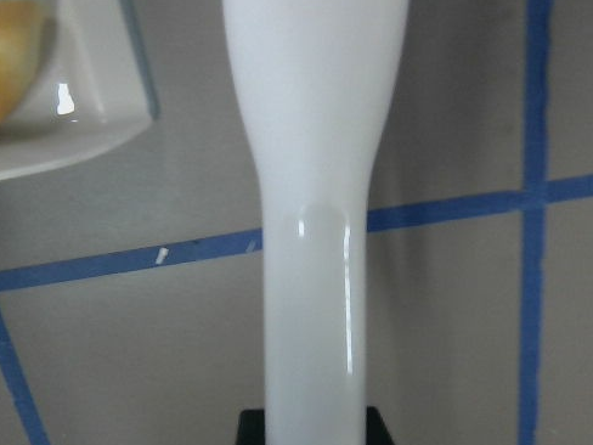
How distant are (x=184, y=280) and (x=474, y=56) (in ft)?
0.484

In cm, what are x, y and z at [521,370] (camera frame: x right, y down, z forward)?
(10.5, 6.9, 26.7)

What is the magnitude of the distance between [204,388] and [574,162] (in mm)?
189

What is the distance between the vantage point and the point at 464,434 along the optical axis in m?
0.280

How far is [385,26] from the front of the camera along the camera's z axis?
0.131 m

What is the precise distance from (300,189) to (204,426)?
0.184 m

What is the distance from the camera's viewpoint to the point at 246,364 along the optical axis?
261 mm

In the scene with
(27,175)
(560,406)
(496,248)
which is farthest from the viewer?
(560,406)

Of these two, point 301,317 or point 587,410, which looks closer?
point 301,317

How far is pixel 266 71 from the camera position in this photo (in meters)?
0.128

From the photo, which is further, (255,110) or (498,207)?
(498,207)

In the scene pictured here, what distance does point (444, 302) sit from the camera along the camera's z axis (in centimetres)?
25.3

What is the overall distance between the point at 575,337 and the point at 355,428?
0.564 ft

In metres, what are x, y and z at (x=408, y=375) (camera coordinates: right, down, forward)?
(0.053, 0.072, 0.266)

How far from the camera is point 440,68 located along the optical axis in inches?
8.59

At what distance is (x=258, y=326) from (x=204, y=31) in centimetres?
12.7

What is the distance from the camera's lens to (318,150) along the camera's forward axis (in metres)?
0.129

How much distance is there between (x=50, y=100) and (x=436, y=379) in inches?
8.20

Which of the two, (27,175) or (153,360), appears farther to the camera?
(153,360)

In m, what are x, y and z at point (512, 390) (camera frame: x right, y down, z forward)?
(0.102, 0.080, 0.271)

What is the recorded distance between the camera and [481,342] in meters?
0.261

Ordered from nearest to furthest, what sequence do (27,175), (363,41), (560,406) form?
1. (363,41)
2. (27,175)
3. (560,406)

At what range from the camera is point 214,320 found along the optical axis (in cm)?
25.2
